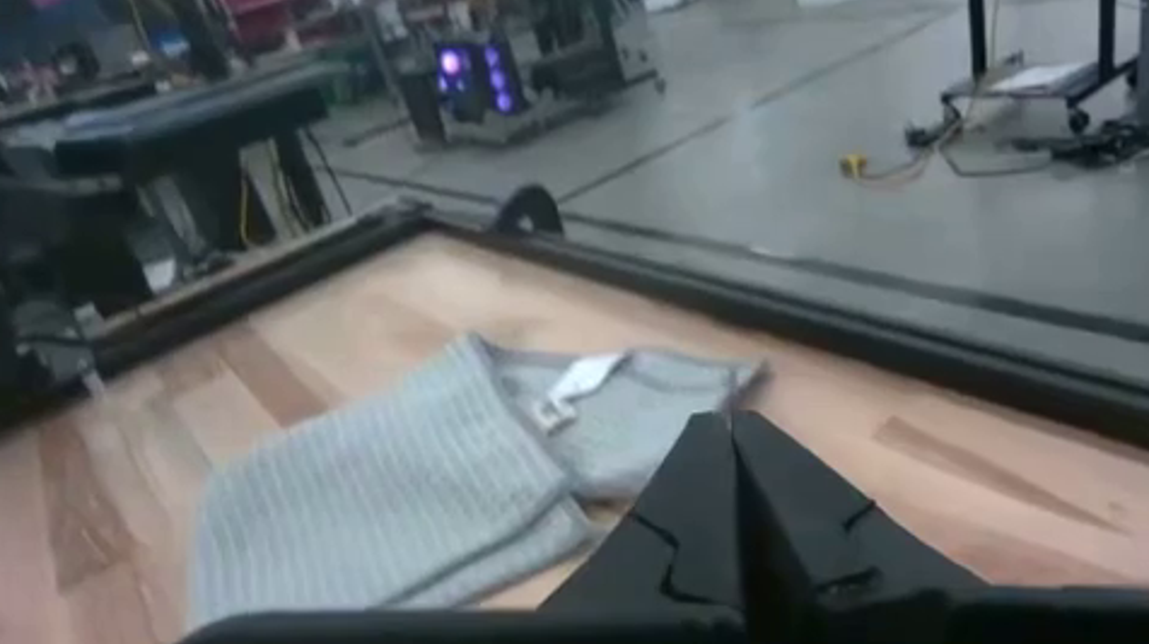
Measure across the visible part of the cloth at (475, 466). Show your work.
Actual size ≈ 26.5 cm
Edge pixels: (188, 619), (685, 355)
Apparent size = √((685 − 188)² + (619 − 355)²) = 563 px
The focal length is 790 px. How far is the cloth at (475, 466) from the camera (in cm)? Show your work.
Depth = focal length × actual size ÷ apparent size = 790 × 26.5 ÷ 563 = 37.2 cm
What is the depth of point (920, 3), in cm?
517.4
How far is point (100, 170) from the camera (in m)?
0.528
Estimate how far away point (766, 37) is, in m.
5.465
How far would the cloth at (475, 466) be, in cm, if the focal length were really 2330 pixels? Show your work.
Depth = focal length × actual size ÷ apparent size = 2330 × 26.5 ÷ 563 = 109.7 cm
